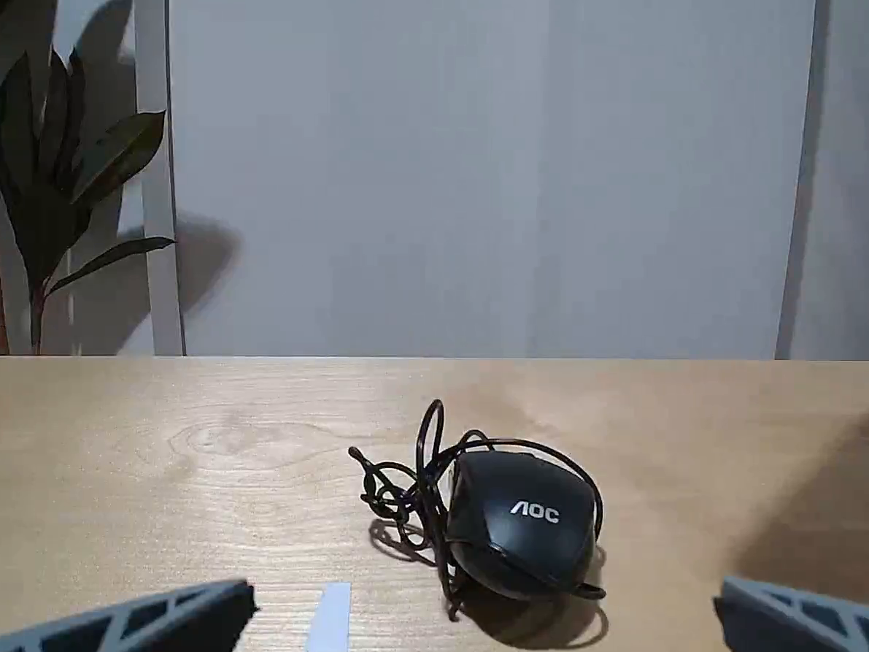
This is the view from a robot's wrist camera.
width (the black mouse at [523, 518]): 54 millimeters.
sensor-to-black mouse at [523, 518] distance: 242 millimeters.
